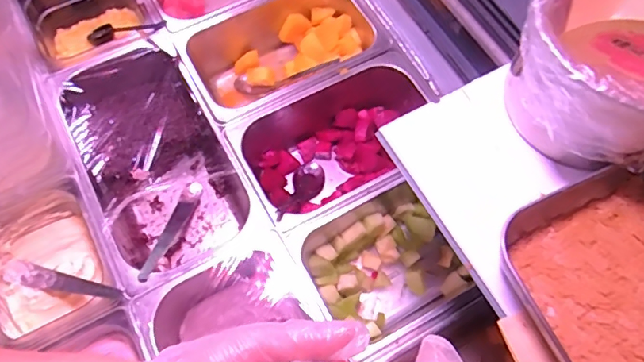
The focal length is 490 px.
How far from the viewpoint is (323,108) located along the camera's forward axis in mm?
680

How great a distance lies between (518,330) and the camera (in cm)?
35.8

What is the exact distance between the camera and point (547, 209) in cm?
39.3

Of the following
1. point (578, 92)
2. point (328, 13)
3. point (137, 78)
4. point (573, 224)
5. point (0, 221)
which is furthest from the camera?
point (328, 13)

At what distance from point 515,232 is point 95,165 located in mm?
487

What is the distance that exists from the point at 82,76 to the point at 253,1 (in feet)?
0.845

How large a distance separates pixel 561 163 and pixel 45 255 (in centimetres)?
58.6

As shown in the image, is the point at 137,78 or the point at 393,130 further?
the point at 137,78

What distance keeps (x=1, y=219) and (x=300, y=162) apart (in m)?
0.372

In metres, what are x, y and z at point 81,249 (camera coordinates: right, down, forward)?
(-0.293, 0.084, 0.601)

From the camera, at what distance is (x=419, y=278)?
24.06 inches

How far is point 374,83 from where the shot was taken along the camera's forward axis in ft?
2.251

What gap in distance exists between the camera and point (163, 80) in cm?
66.6

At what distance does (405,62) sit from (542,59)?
340 mm

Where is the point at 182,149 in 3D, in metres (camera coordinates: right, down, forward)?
(-0.197, -0.044, 0.696)

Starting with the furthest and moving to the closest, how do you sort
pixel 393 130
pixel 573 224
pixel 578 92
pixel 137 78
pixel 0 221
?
1. pixel 137 78
2. pixel 0 221
3. pixel 393 130
4. pixel 573 224
5. pixel 578 92

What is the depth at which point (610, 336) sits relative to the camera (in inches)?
13.42

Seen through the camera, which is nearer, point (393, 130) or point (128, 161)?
point (393, 130)

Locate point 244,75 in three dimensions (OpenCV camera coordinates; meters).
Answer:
(-0.114, -0.157, 0.729)

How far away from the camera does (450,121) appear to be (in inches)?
17.04

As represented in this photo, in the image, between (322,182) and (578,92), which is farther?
(322,182)

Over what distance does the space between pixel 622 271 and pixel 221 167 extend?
430 millimetres

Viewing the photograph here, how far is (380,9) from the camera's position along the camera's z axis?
2.346 feet
